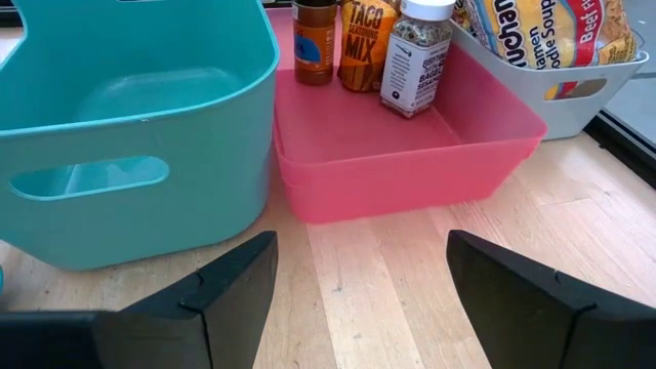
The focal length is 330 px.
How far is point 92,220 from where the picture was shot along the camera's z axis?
0.167 m

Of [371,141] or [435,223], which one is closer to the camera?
[435,223]

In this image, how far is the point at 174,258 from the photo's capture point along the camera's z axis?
0.219 meters

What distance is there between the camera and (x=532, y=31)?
0.782ft

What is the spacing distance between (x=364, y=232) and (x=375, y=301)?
0.053 m

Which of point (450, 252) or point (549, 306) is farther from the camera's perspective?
point (450, 252)

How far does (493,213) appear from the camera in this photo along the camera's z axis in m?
0.258

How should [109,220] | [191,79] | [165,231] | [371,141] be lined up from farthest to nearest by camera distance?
[191,79] → [371,141] → [165,231] → [109,220]

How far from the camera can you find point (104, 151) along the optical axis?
0.441 feet

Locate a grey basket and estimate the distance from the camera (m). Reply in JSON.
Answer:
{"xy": [574, 87], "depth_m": 0.271}

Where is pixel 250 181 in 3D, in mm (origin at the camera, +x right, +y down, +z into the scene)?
(-46, -2, 191)

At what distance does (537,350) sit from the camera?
0.066 m

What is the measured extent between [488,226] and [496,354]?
0.186m

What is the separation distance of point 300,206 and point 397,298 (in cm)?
8.6

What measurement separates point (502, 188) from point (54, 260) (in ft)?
1.051

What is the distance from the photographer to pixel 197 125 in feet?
0.457

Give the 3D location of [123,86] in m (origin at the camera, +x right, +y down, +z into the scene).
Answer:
(-0.222, -0.107, 0.352)

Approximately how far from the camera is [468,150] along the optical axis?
20.8 centimetres
